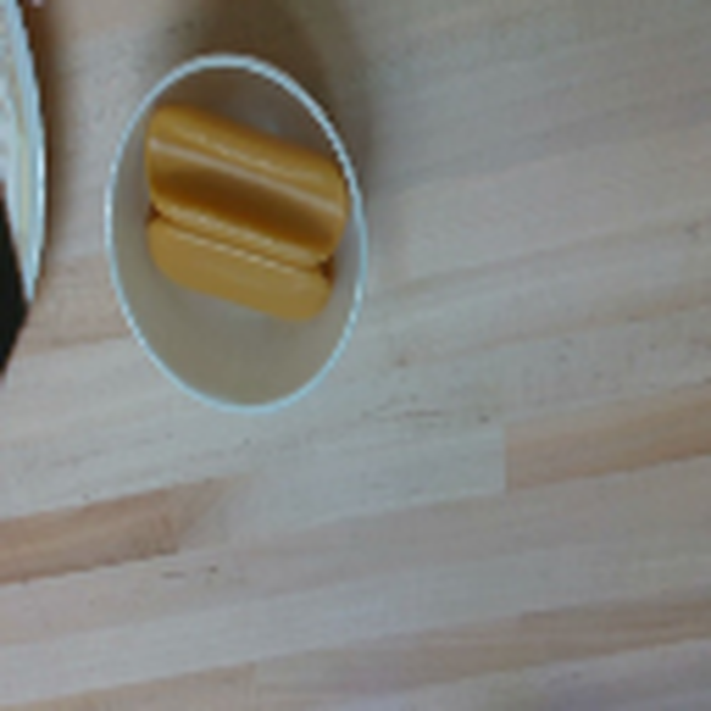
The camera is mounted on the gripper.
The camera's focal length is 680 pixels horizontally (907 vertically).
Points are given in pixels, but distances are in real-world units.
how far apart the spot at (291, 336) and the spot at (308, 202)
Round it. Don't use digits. Two inches
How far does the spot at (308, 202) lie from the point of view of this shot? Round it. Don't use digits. Twelve inches
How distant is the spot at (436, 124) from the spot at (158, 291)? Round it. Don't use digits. Six inches
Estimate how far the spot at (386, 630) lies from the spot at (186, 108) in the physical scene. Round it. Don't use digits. Ten inches
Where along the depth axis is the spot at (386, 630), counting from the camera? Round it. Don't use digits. Seventeen inches
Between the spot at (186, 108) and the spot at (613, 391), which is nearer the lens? The spot at (186, 108)
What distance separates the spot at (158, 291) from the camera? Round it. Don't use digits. Thirteen inches
